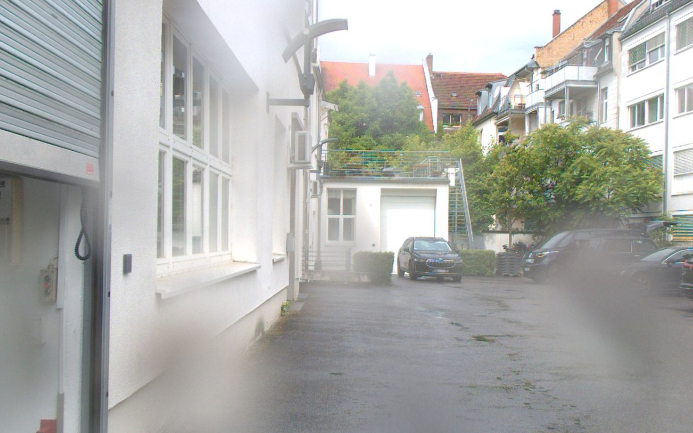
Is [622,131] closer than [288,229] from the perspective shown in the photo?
No

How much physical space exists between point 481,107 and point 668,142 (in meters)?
28.5

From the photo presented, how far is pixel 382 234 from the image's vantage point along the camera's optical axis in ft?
111

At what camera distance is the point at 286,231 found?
43.4ft

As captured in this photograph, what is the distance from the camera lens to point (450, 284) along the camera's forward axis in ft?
79.6

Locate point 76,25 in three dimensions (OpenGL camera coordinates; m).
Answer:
(-1.25, 0.84, -3.51)

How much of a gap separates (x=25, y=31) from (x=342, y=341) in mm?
7824

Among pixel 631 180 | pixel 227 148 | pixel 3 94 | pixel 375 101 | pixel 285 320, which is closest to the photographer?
pixel 3 94

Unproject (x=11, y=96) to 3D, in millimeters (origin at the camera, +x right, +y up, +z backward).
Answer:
(-1228, 418, -2784)

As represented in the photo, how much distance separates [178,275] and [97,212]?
2.69 metres

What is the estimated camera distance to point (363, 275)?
71.7 ft

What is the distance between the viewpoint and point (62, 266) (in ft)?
12.5

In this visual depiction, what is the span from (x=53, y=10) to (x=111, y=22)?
2.31 feet

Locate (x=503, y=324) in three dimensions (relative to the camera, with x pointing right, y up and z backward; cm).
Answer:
(271, -178, -1314)

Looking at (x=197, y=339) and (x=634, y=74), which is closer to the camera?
(x=197, y=339)

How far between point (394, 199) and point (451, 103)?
150 feet

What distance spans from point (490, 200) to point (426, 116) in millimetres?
39228

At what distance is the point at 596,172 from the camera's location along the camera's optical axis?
3812cm

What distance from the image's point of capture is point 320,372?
25.9 feet

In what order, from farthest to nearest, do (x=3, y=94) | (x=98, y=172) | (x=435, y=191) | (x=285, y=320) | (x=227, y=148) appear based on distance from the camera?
(x=435, y=191)
(x=285, y=320)
(x=227, y=148)
(x=98, y=172)
(x=3, y=94)

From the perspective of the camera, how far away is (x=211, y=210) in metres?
8.03

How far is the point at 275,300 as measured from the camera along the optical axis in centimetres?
1192

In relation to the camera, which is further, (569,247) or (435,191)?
(435,191)
